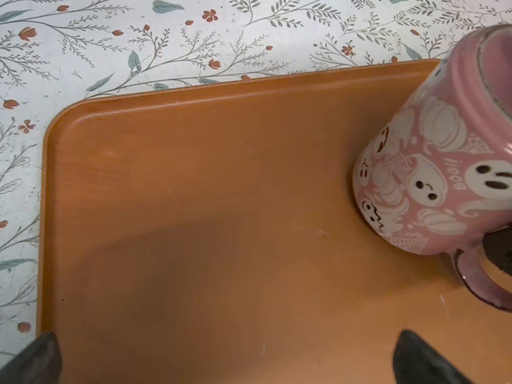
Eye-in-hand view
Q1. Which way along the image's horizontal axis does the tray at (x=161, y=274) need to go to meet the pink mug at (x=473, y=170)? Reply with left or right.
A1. right

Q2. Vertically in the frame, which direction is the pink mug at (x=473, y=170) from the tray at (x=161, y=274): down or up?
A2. up

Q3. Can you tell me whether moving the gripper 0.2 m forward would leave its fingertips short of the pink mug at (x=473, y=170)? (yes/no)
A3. no

